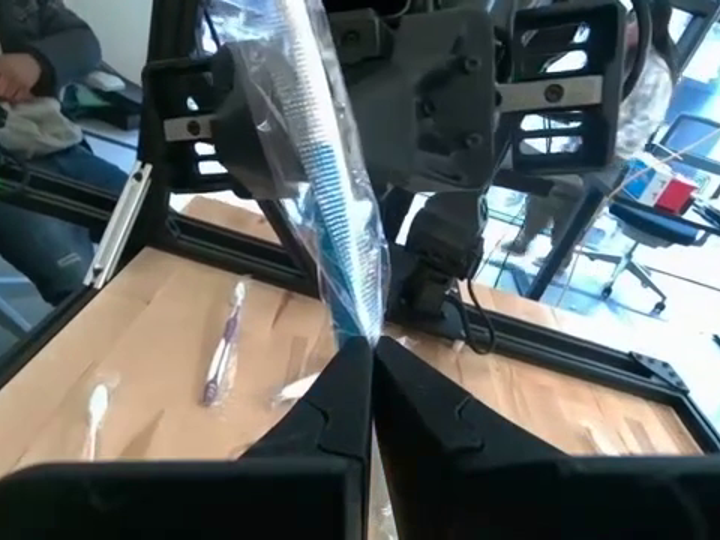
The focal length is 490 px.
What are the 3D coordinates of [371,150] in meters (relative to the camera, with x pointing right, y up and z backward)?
(0.003, 0.032, -0.130)

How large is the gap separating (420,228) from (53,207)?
0.458m

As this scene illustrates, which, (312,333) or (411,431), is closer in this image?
(411,431)

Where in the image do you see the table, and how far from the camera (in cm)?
(164, 323), 49.1 cm

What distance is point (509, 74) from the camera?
0.587 ft

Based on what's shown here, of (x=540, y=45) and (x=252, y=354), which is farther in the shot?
(x=252, y=354)

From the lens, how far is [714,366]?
2.870 m

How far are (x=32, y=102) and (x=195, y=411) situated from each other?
1.060 meters

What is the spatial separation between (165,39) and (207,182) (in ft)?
1.131

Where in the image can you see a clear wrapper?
[329,195]

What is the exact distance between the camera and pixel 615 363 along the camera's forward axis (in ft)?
2.293

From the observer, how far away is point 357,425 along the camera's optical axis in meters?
0.065

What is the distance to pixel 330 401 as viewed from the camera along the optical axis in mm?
72

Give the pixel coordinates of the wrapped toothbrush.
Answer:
(353, 326)

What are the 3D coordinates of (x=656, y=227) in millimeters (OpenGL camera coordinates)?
(1527, 221, -2595)

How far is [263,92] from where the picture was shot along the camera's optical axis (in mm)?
100

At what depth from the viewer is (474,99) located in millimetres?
163

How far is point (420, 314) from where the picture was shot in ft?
2.065

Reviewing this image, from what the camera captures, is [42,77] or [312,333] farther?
[42,77]
